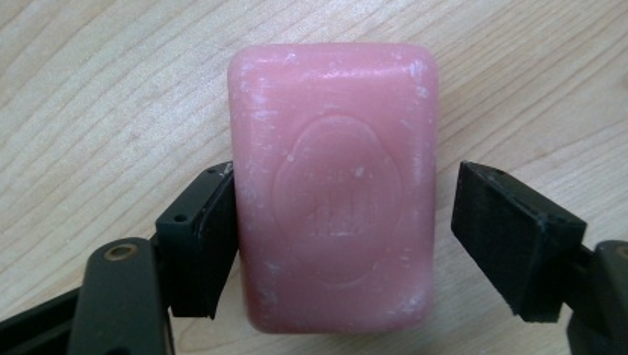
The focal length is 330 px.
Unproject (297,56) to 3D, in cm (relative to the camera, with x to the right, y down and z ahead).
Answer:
(-0.3, -2.5, 6.9)

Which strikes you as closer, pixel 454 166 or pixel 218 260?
pixel 218 260

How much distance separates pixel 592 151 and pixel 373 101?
0.091m

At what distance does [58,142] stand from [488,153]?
0.142 m

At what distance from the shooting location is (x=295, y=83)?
0.068 meters

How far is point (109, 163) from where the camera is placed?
109 millimetres

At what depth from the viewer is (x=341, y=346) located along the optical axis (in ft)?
0.396

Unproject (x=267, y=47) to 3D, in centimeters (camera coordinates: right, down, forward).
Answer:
(-1.0, -2.8, 7.1)

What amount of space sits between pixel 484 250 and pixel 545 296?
1.6 cm

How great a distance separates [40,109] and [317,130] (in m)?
0.098

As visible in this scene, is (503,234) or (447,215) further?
(447,215)

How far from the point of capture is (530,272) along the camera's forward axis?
65mm

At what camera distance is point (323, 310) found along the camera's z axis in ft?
0.286

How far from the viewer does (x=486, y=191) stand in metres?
0.078

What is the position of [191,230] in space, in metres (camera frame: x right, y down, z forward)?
(-0.024, 0.010, 0.063)

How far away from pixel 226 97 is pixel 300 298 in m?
0.065

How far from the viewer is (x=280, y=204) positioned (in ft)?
0.238

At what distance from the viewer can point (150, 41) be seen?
10.3 cm

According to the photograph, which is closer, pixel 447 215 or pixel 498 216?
pixel 498 216

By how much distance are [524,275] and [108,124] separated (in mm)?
123

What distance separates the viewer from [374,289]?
0.280 ft
